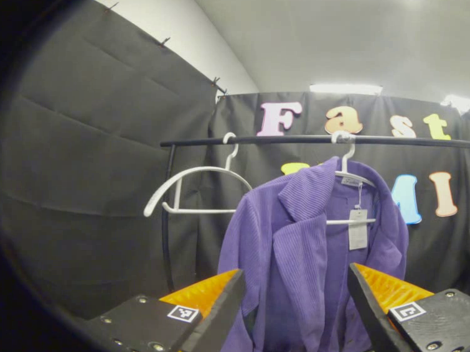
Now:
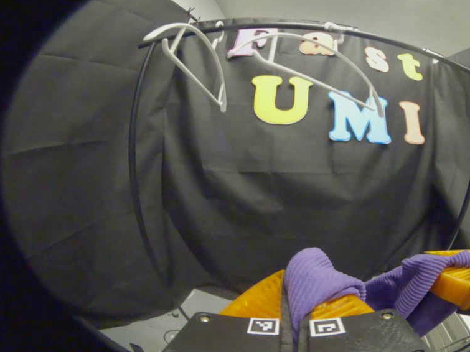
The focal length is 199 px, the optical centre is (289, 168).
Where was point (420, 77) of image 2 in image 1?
[448, 138]
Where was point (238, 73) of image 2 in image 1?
[267, 159]
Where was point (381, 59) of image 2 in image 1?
[407, 127]
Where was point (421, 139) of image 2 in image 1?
[454, 210]
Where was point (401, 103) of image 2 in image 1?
[431, 175]
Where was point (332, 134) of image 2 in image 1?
hidden
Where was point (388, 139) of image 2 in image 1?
[418, 218]
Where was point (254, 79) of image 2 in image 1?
[283, 167]
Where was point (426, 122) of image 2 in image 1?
[458, 189]
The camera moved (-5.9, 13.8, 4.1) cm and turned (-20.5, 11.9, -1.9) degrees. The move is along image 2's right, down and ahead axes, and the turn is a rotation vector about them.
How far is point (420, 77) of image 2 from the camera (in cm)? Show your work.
Same point in image 1: (448, 138)
Lens distortion: too large to triangulate
Estimated depth ≈ 90.2 cm
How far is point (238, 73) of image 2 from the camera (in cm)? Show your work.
Same point in image 1: (267, 159)
Lens distortion: too large to triangulate
Estimated depth ≈ 97.3 cm
